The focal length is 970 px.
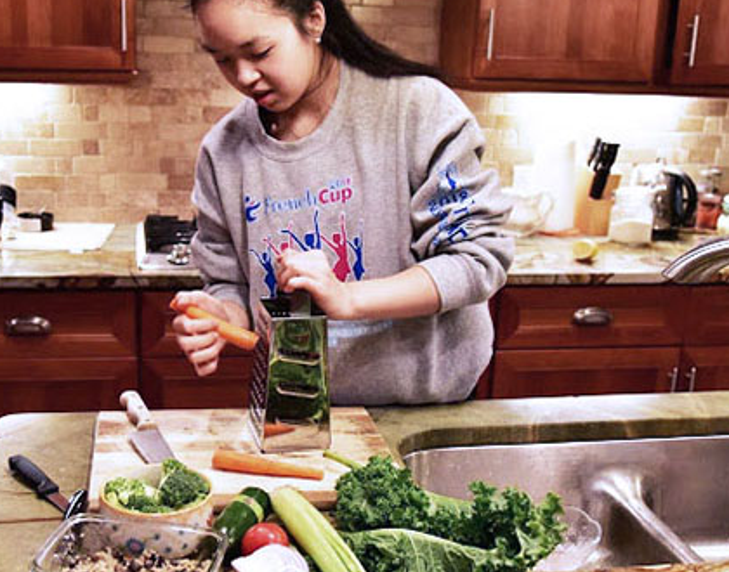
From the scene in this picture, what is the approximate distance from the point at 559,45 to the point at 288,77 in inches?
68.3

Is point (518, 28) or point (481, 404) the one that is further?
point (518, 28)

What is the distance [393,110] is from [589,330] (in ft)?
4.95

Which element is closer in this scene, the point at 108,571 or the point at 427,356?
the point at 108,571

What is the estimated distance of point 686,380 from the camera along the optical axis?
305 centimetres

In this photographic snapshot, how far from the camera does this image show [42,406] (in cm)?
267

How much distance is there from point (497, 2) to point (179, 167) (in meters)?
1.15

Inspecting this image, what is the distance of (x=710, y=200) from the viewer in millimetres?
3500

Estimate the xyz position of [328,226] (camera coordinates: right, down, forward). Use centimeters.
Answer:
(-6, -10, 166)

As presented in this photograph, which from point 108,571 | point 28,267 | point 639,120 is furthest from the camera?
point 639,120

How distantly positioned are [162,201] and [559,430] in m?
2.03

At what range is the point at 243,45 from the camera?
57.8 inches

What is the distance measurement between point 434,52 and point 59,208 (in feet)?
4.50

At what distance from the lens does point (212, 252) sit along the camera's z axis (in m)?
1.78

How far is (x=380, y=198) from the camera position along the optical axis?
166cm

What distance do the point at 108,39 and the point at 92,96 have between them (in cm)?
39

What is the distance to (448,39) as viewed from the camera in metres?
3.24

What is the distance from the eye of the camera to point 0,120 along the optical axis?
307cm

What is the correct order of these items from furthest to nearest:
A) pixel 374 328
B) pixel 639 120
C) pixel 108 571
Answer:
pixel 639 120, pixel 374 328, pixel 108 571

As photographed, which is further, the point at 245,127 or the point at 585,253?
the point at 585,253

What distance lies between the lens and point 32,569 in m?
0.95

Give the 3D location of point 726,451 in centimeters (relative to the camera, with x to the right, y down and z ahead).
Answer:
(59, 27, 161)

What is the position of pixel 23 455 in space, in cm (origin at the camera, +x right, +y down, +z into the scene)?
(-49, 24, 138)
